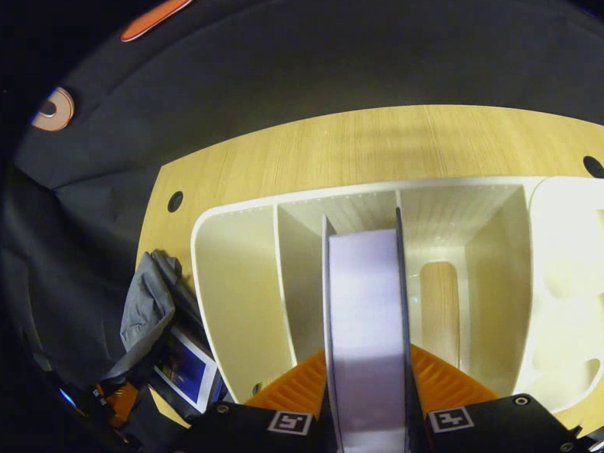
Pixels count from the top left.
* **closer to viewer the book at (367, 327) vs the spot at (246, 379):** the book at (367, 327)
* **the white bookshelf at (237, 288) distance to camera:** 25.5 cm
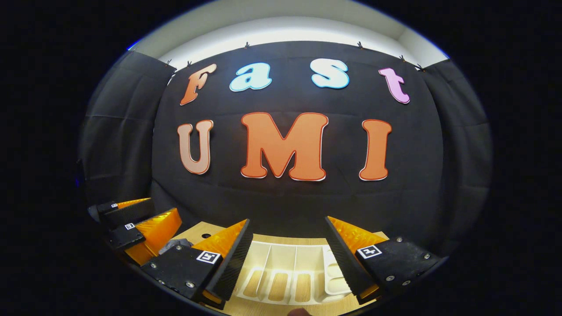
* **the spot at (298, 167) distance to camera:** 54.5 cm
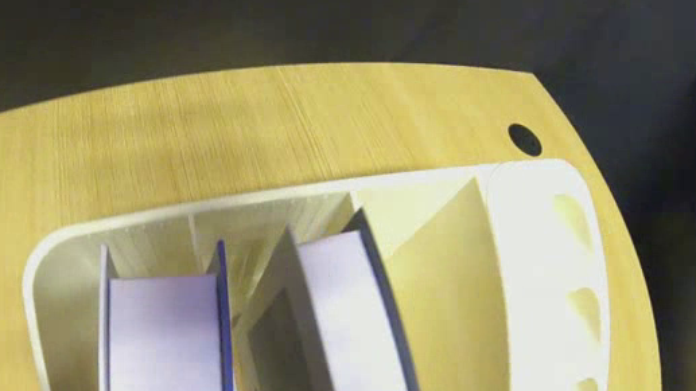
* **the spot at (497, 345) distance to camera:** 26.2 cm
